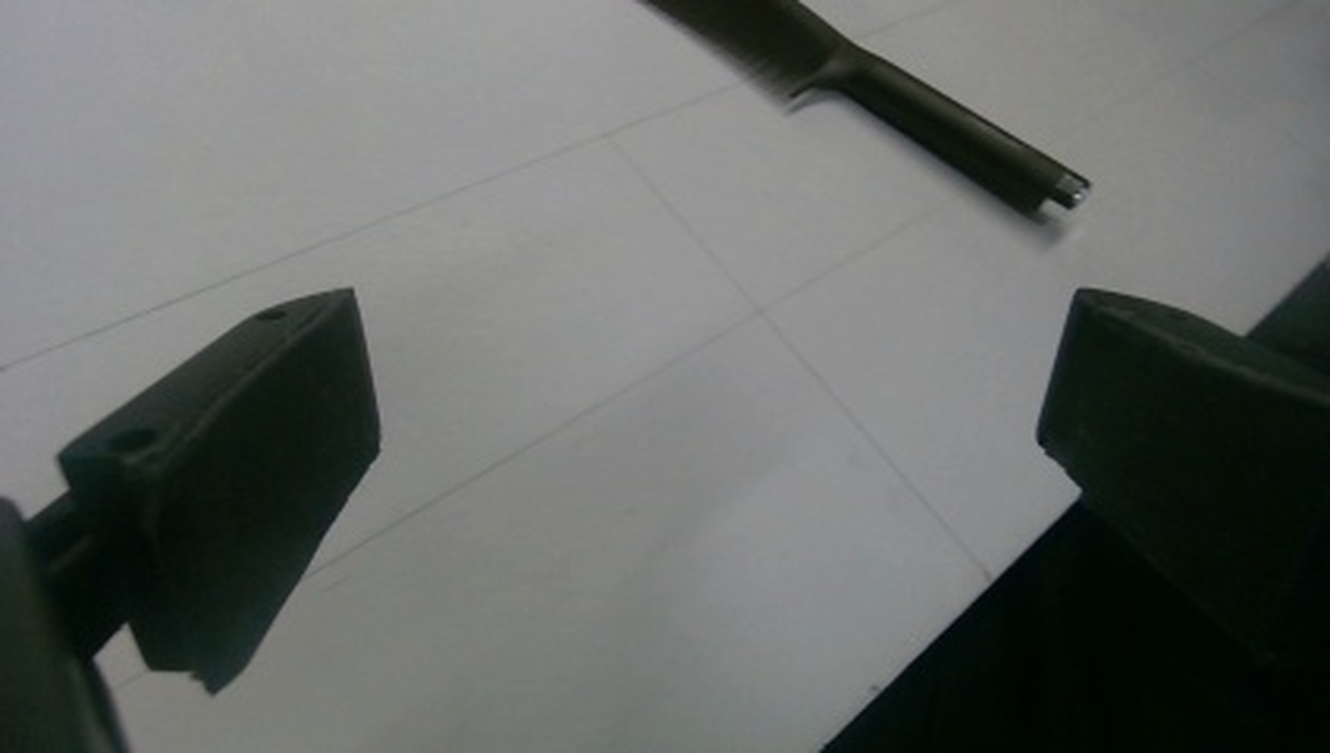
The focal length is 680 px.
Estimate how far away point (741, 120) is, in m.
0.271
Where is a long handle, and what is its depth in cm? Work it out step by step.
Pixel: (980, 149)
Edges: (837, 67), (1074, 207)
Span in pixels = sqrt((1074 - 837)^2 + (207 - 67)^2) = 275 px
Physical span ≈ 10.8 cm
Distance = focal length * physical span / span in pixels = 680 * 10.8 / 275 = 26.7 cm
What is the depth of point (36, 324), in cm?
18.4
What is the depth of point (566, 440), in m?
0.193
